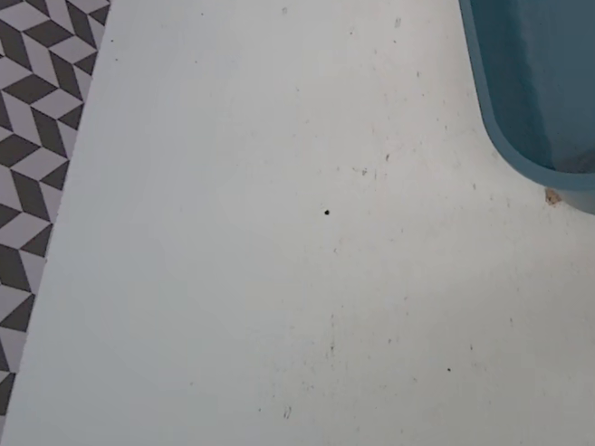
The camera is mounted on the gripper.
Seen from the camera, the point at (568, 59) lies at a depth of 293 millimetres.
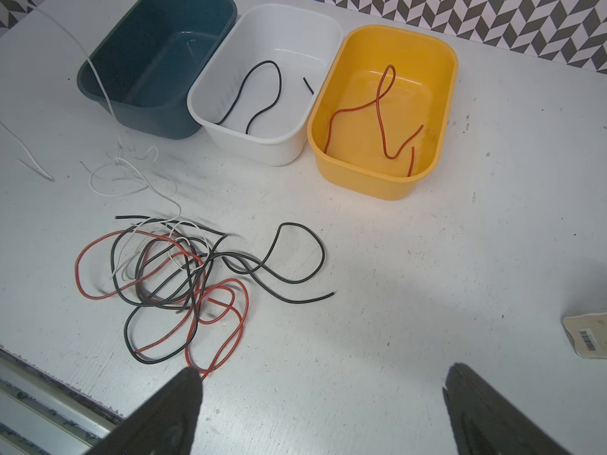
Seen from the camera, the point at (260, 148) lies at a depth of 353 millimetres.
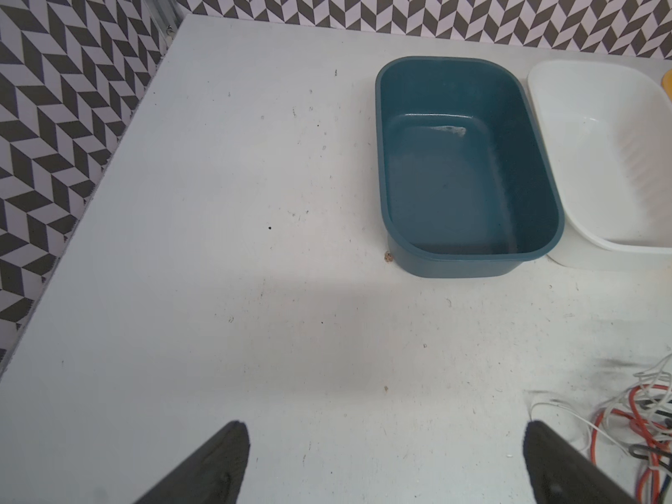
Seen from the camera, the point at (349, 484) lies at a depth of 209 millimetres.
